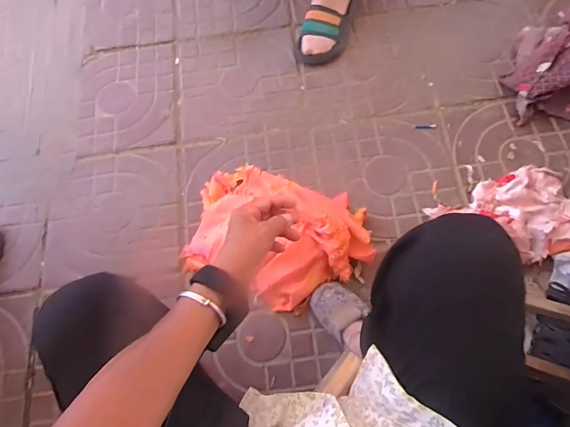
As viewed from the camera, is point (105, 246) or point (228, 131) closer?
point (105, 246)

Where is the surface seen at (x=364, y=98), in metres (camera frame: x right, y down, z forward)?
(0.197, -0.287, 0.961)

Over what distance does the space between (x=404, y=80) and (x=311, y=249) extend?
1.714 ft

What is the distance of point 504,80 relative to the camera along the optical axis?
0.915 m

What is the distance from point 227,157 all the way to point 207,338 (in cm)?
57.7

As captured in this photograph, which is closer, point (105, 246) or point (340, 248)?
point (340, 248)

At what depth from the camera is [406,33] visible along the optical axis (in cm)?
101.7

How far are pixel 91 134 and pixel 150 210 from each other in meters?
0.266

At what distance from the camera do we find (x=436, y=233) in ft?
1.335

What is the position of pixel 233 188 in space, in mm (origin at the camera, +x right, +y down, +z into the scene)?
(-115, -56, 877)

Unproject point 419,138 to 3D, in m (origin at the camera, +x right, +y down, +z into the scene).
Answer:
(0.319, -0.178, 0.909)

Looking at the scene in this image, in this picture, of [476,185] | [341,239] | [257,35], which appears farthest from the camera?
[257,35]

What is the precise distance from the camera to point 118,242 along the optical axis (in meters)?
0.861

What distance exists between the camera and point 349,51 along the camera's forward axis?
1000 mm

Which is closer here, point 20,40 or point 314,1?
point 314,1

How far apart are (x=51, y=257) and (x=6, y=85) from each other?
0.543 metres

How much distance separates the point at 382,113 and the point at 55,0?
0.976 m

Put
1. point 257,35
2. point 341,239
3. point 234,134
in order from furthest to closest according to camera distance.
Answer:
point 257,35 → point 234,134 → point 341,239

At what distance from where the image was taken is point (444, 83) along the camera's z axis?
95.8 cm

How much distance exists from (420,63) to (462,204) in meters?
0.394

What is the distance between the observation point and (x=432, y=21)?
3.370 ft

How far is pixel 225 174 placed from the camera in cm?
88.7

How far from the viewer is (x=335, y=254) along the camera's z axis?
0.735 meters
